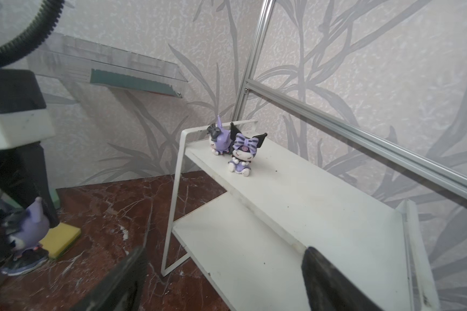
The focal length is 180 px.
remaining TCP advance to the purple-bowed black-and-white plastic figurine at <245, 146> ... 154 mm
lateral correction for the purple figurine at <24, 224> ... left
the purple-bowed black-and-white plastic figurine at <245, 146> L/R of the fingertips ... right
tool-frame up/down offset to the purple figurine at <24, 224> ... 40 mm down
